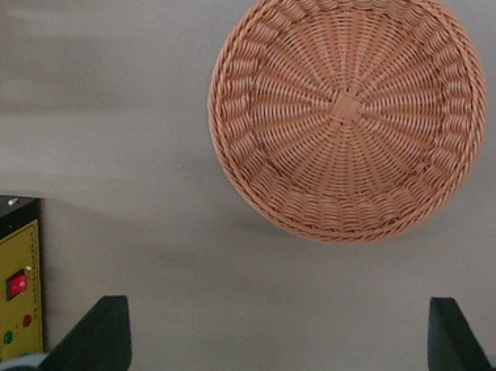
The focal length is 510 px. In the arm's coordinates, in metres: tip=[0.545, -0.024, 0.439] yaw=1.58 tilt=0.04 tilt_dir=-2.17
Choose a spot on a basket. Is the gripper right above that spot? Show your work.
Basket: at (349, 101)
Going straight down, the gripper lands at: (319, 133)
Gap right in the picture ~ 0.034 m
Gap up in the picture ~ 0.037 m
Picture right, in the arm's axes = (cos(yaw), sin(yaw)) = (cos(1.58), sin(1.58)) = (-0.009, 1.000)
Picture up, in the arm's axes = (-sin(yaw), cos(yaw)) = (-1.000, -0.009)
Move = gap right * picture right + gap up * picture up = 0.034 * (-0.009, 1.000) + 0.037 * (-1.000, -0.009) = (-0.037, 0.034) m
New position = tip + move = (0.545, -0.024) + (-0.037, 0.034) = (0.508, 0.010) m
Length of the move = sqrt((-0.037)**2 + 0.034**2) = 0.050 m
Lined up (within 0.02 m)? 0.050 >= 0.02, so no
